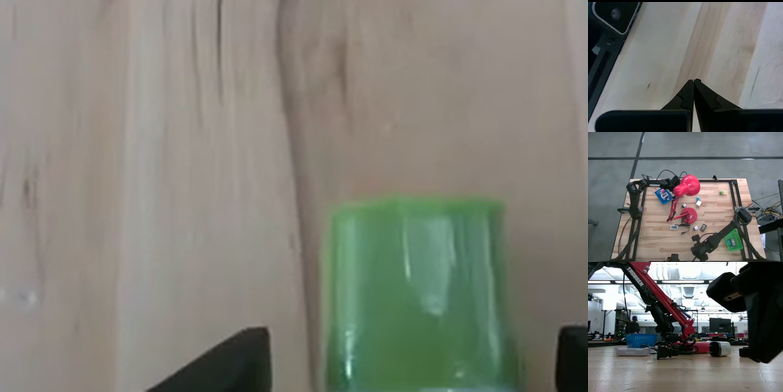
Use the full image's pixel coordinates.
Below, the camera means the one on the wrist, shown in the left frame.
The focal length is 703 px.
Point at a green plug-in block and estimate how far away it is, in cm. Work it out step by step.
Pixel: (411, 321)
Opposite edges: (325, 372), (517, 372)
Span in pixels = 517 - 325 = 192 px
True span ≈ 2.7 cm
Depth = focal length * true span / span in pixels = 703 * 2.7 / 192 = 9.9 cm
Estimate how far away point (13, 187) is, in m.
0.136
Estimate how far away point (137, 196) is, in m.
0.134
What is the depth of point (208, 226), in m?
0.132
